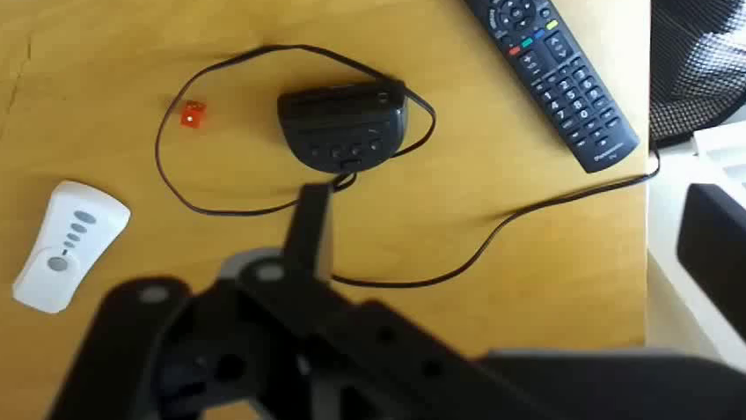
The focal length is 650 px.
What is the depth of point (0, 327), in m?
0.62
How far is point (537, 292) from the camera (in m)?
0.65
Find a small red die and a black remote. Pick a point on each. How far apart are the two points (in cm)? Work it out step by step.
Small red die: pixel (193, 114), depth ≈ 52.3 cm
Black remote: pixel (547, 56), depth ≈ 50.8 cm
Gap across the image ≈ 28.7 cm
Depth gap = 52.3 - 50.8 = 1.5 cm
Total distance = √(gap across the image² + depth gap²) = √(28.7² + 1.5²) = 28.7 cm
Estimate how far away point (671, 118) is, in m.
1.01
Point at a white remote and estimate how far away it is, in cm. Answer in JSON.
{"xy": [69, 245], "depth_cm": 55.3}
